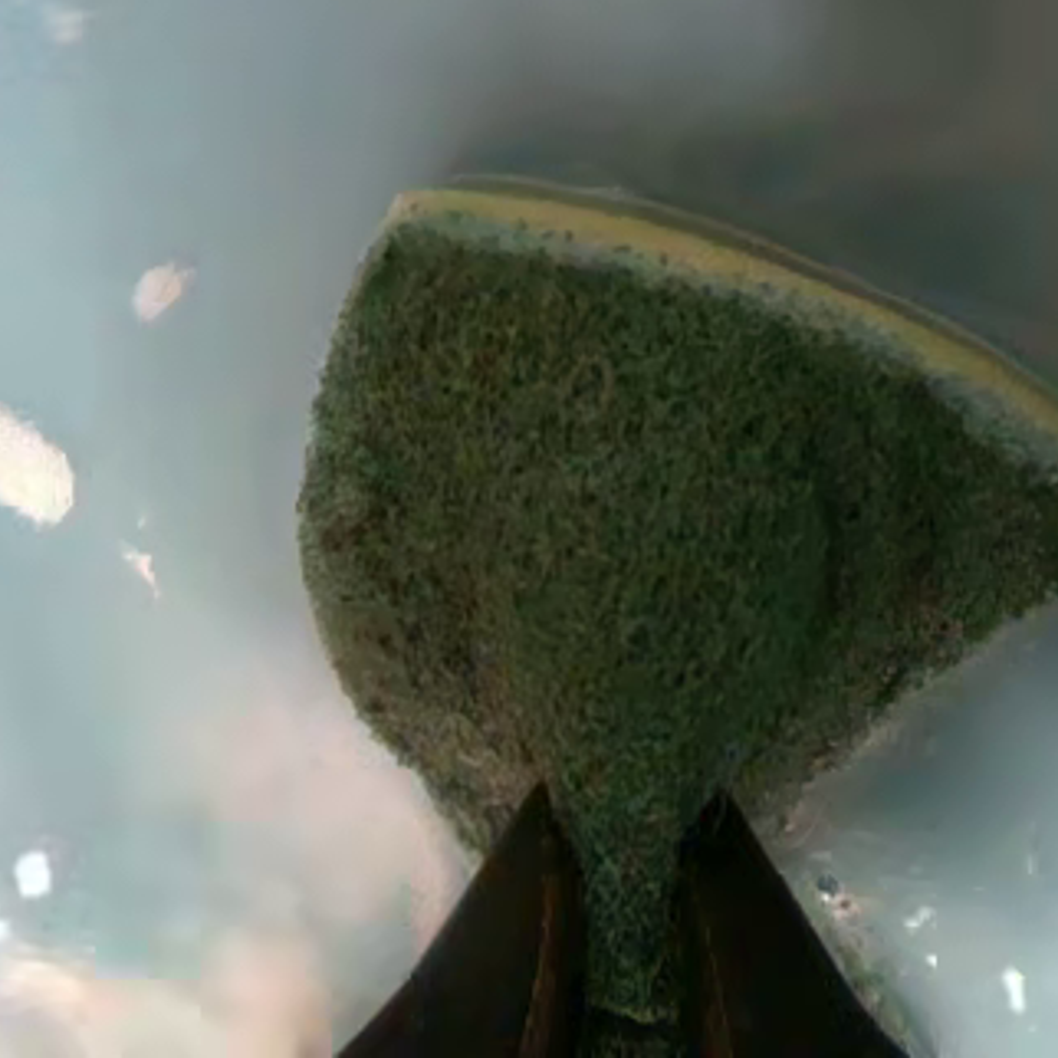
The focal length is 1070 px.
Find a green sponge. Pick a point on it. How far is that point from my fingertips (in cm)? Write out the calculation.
Where the fingertips would meet: pixel (619, 847), depth ≈ 9.5 cm
Green sponge: pixel (655, 533), depth ≈ 8.5 cm
Ahead = object depth - fingertip depth = 8.5 - 9.5 = -1.0 cm
Right of the fingertips ≈ 0.3 cm
Down from the fingertips ≈ -2.9 cm
Total distance = √(ahead² + right² + down²) = √((-1.0)² + 0.3² + (-2.9)²) = 3.1 cm
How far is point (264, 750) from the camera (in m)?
0.11
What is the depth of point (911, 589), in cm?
9.2
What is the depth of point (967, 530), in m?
0.09
